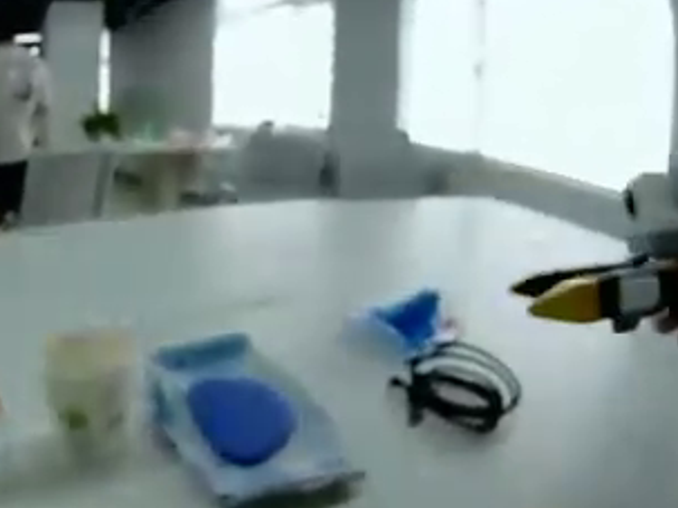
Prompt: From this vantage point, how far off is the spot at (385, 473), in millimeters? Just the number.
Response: 324

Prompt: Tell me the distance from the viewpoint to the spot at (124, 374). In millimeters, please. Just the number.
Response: 280

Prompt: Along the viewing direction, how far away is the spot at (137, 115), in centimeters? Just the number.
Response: 575

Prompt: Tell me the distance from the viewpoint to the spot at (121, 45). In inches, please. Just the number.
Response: 234

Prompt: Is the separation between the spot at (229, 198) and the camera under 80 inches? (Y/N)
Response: N

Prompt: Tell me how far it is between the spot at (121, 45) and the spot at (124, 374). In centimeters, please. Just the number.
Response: 710

